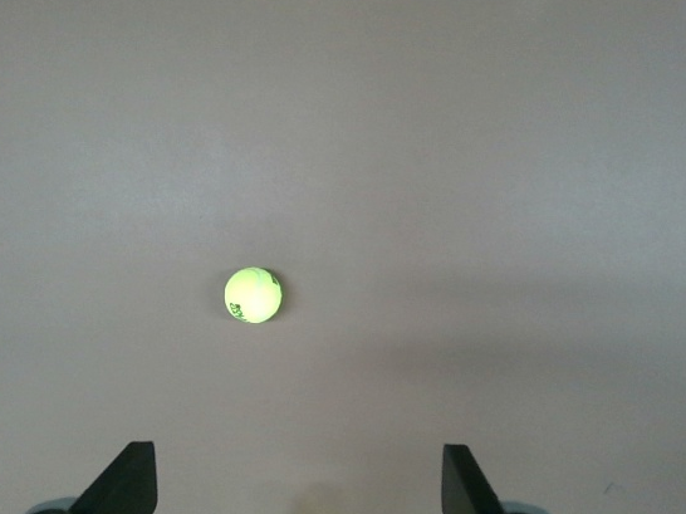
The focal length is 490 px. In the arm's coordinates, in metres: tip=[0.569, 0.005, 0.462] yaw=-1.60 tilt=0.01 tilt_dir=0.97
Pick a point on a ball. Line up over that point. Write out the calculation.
Ball: at (251, 289)
Going straight down, the gripper lands at: (326, 307)
Error right in the picture ≈ -0.087 m
Error up in the picture ≈ 0.028 m
Picture right, in the arm's axes = (cos(yaw), sin(yaw)) = (cos(-1.60), sin(-1.60)) = (-0.029, -1.000)
Picture up, in the arm's axes = (-sin(yaw), cos(yaw)) = (1.000, -0.029)
Move = error right × picture right + error up × picture up = -0.087 × (-0.029, -1.000) + 0.028 × (1.000, -0.029) = (0.031, 0.086) m
Target = tip + move = (0.569, 0.005) + (0.031, 0.086) = (0.600, 0.091) m
Distance to move = √(0.031² + 0.086²) = 0.091 m
Already lined up (within 0.02 m)? 0.091 ≥ 0.02, so no
